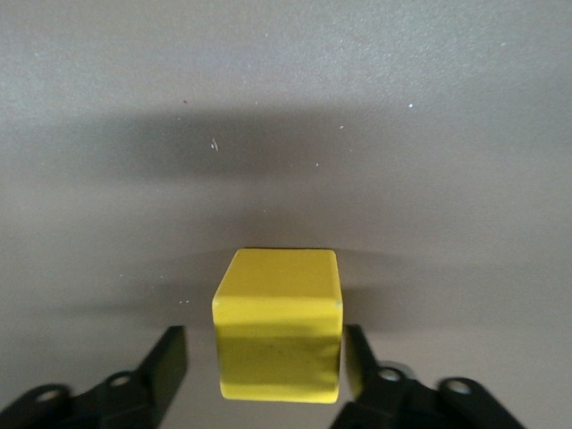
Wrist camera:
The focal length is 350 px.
Judging from the image, how far is the spot at (319,382) from the spot at (452,184)? Use centimeters. Number only. Answer: 10.8
Judging from the image, how far is the spot at (284,96) from the spot at (459,396)? Use centimeters. Number only. Answer: 13.2
Judging from the image, how far is the spot at (423,44) from the spot at (222,189)? Use centimeters. Number only. Answer: 11.2
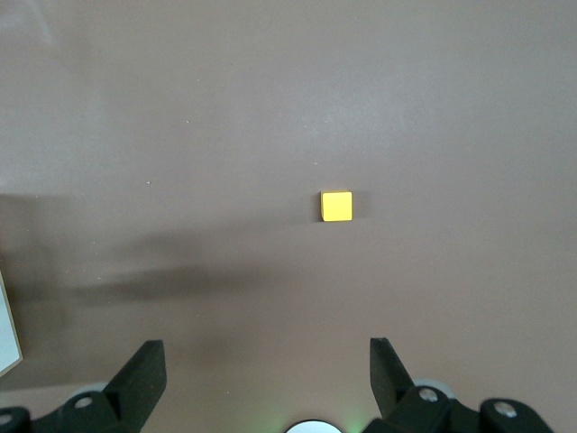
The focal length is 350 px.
Judging from the image, how far is the spot at (186,336) from the spot at (30,246)? Use centimeters. Number only. Answer: 35.2
Judging from the image, how far is the spot at (372,18) from the spot at (297,69)? Use centimeters. Number only. Answer: 15.5
Judging from the image, how far is the spot at (526,377) from the spot at (172,142)? Use centimeters. Number only. Answer: 84.0
